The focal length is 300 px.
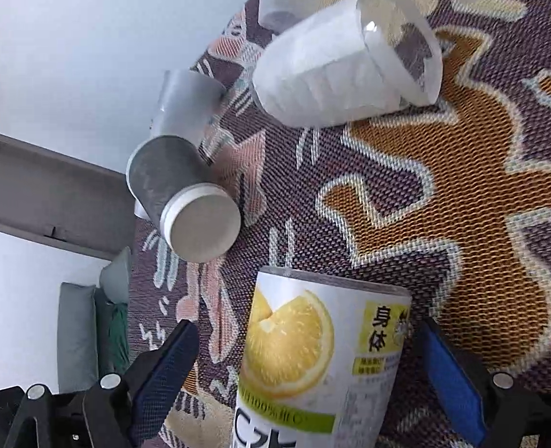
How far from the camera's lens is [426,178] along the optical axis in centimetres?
12.9

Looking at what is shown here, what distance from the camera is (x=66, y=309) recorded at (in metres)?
1.711

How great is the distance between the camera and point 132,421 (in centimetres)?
6.4

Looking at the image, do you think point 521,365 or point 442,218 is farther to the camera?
point 442,218

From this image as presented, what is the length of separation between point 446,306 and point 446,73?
4.91 inches

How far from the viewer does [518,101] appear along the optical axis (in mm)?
96

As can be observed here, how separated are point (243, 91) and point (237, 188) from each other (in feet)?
0.449

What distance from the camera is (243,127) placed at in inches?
11.49

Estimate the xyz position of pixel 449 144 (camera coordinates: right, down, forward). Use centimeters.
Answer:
(8.3, -4.0, 12.2)

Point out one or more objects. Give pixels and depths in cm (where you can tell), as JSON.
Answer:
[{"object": "lined clear cup", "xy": [343, 70]}, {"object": "grey metallic cup", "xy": [181, 201], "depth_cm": 20.5}, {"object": "clear lemon-label cup", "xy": [309, 395]}]

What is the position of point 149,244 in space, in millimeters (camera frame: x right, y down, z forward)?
(-184, 28, 404)

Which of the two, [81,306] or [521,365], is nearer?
[521,365]

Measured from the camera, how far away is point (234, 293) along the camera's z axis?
8.89 inches

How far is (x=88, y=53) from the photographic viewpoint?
1.410m

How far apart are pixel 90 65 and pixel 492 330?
2257 millimetres

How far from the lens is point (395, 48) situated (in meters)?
0.099

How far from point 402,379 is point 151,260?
14.10 inches

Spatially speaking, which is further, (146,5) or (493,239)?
(146,5)
